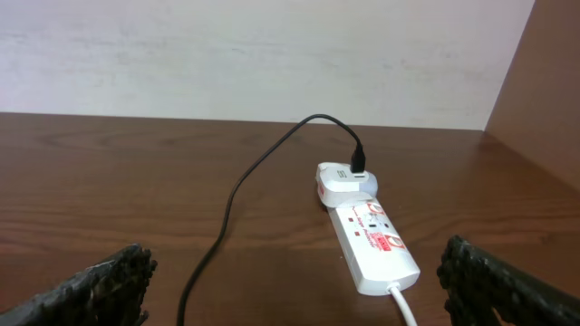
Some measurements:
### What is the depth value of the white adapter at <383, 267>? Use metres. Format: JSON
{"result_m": 0.282}

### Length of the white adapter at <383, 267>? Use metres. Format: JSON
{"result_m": 0.158}

